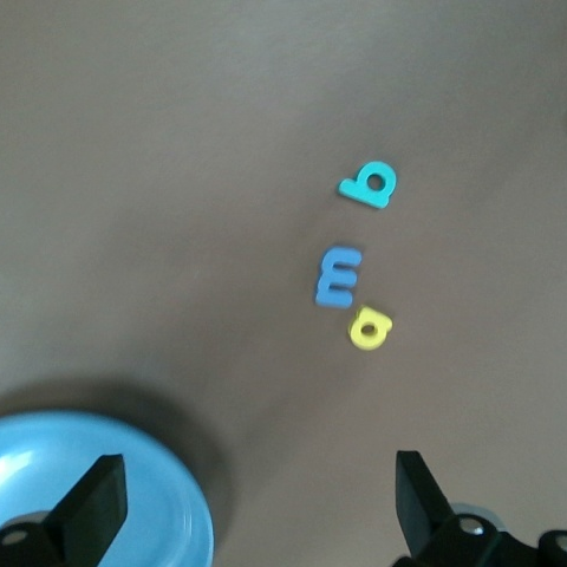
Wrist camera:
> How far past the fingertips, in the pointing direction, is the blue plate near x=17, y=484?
128 millimeters
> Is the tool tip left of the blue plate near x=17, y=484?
no
